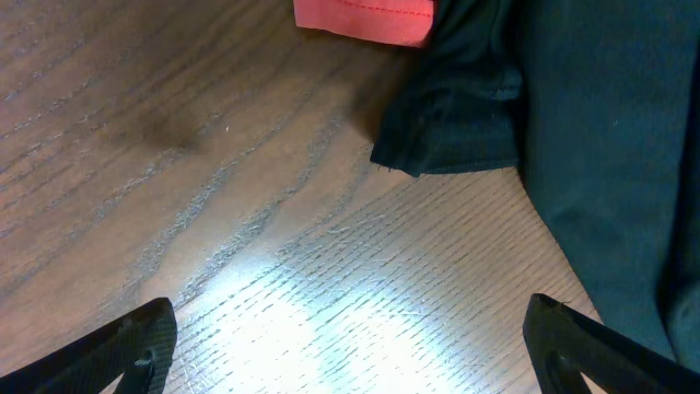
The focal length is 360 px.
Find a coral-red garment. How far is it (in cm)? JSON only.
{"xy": [383, 21], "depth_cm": 14.0}
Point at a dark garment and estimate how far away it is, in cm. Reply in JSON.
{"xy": [608, 53], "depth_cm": 14.4}
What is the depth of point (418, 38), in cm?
14.4
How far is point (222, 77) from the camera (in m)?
0.15
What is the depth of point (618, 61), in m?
0.15
